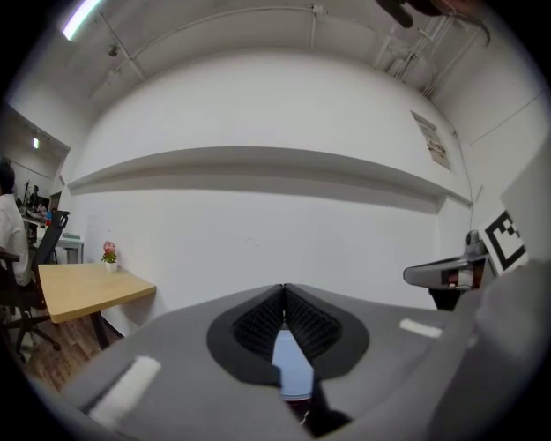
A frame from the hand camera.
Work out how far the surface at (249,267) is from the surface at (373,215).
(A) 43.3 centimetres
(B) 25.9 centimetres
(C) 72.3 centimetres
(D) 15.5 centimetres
(C)
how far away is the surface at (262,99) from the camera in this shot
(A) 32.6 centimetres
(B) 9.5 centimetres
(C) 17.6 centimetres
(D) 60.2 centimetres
(D)
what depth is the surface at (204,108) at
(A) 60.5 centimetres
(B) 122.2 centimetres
(A)
